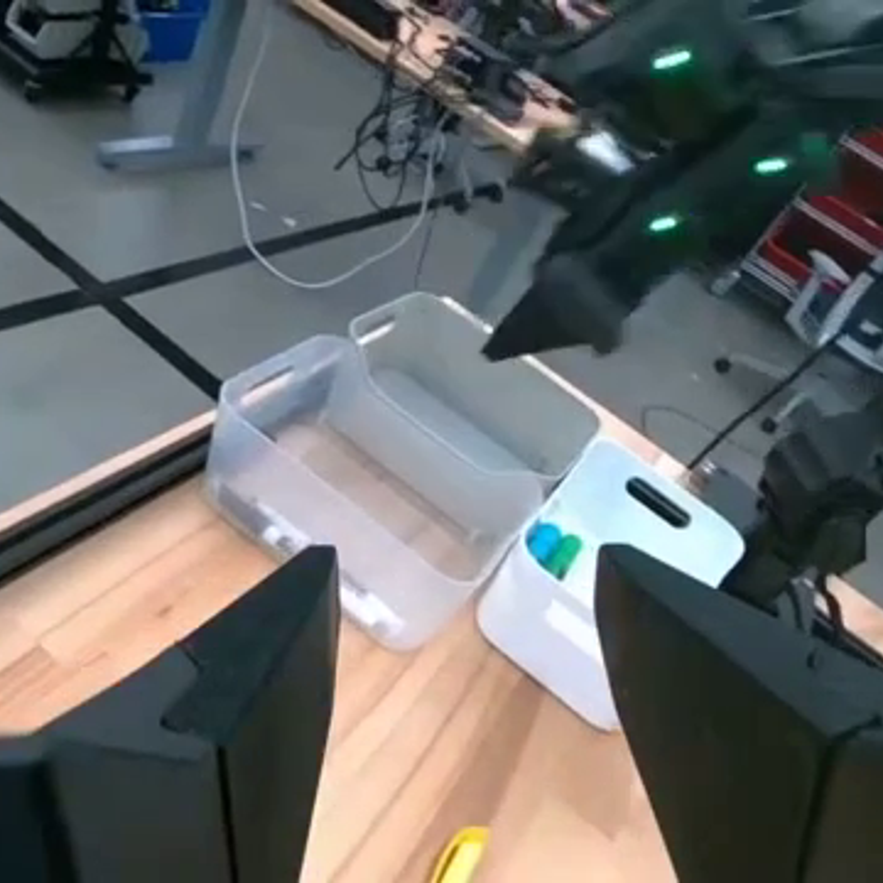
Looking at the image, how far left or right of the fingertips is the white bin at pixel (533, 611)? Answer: Right by 0.070 m.
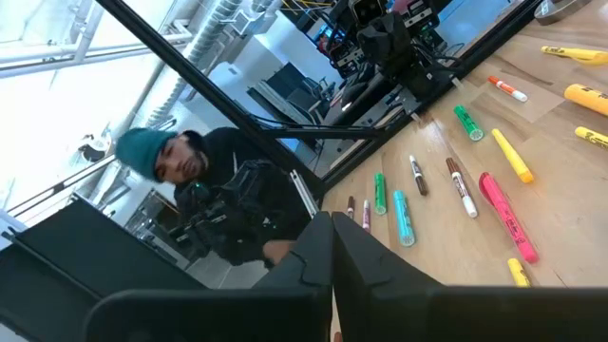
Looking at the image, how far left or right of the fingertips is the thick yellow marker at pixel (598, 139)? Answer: Right by 0.264 m.
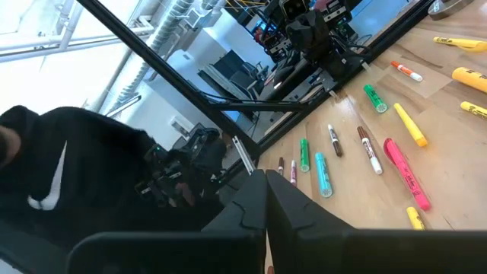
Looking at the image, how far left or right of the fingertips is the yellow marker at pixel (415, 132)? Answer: Right by 0.224 m.
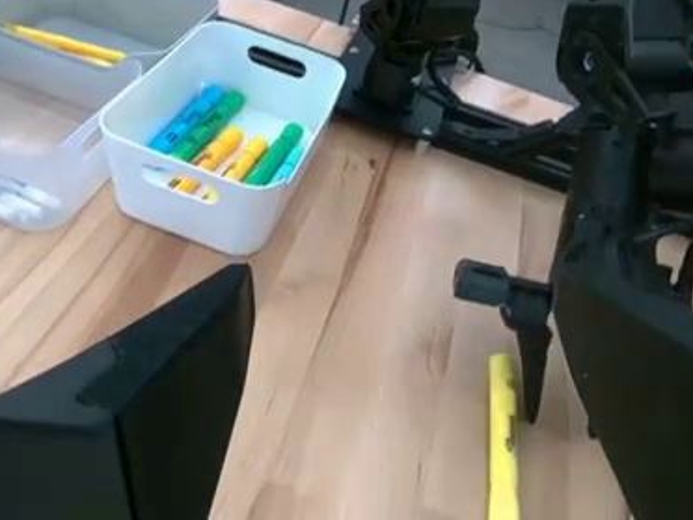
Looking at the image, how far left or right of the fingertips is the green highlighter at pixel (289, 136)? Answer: Left by 0.071 m.
